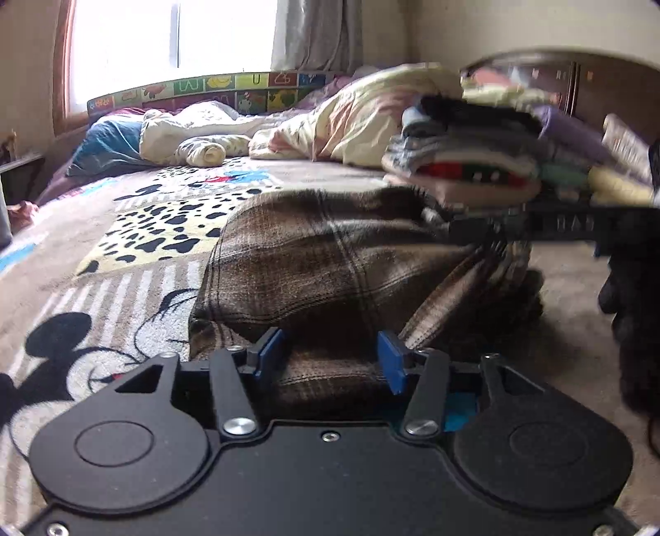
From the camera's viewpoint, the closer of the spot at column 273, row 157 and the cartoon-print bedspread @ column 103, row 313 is the cartoon-print bedspread @ column 103, row 313.
